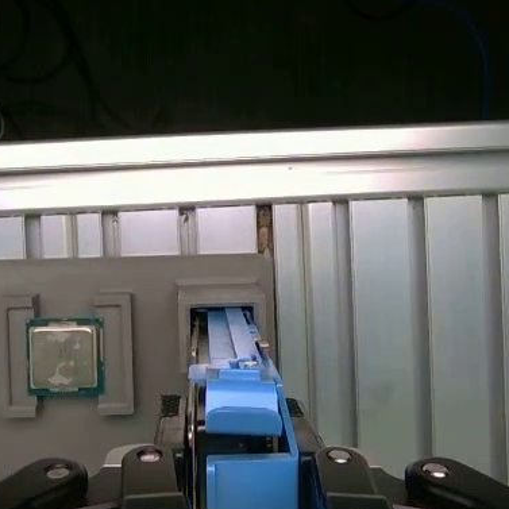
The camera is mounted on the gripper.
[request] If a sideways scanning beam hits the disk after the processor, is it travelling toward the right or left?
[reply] right
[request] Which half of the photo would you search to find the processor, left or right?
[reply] left
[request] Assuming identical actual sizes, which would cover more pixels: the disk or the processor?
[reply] the disk
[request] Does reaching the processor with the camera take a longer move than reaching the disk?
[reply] yes
